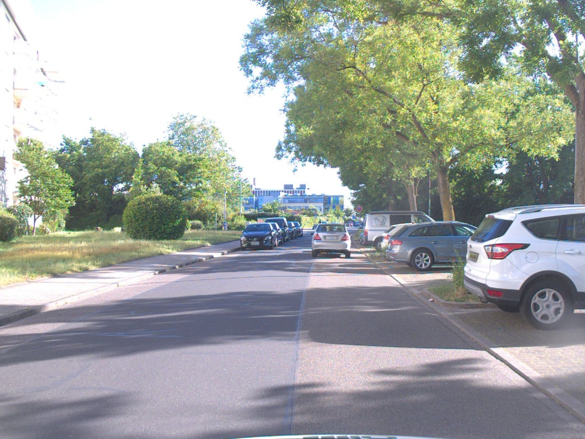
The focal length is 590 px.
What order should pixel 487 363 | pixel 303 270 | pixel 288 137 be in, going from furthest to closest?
pixel 288 137 > pixel 303 270 > pixel 487 363

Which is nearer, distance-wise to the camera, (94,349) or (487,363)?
(487,363)

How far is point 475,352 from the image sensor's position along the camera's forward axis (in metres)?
6.90

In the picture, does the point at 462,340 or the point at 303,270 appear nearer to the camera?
the point at 462,340

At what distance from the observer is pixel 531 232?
839 centimetres

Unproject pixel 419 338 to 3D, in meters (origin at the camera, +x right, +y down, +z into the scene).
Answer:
(1.67, 1.48, 7.70)

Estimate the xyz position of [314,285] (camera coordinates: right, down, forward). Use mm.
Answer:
(527, 1483, 14021)

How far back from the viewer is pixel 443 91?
2002 cm

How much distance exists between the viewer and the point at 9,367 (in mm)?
6250

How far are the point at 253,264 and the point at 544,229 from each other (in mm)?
13147

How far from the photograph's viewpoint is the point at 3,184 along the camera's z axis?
46.8 m

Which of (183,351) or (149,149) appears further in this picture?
(149,149)

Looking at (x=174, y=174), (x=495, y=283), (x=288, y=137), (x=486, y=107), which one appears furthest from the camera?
(x=174, y=174)

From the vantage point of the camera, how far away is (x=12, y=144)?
49.5 meters

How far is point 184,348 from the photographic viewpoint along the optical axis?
22.8 feet

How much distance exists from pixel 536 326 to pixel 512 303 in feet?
4.53

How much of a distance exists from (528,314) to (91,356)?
19.0ft

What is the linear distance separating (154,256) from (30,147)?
28231 millimetres

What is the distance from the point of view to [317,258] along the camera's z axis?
78.1 feet

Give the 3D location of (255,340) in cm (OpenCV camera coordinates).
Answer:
(-46, 145, 747)

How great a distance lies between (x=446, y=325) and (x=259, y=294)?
4475mm

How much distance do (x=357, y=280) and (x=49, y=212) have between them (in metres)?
37.4

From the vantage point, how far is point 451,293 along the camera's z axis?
11237 mm
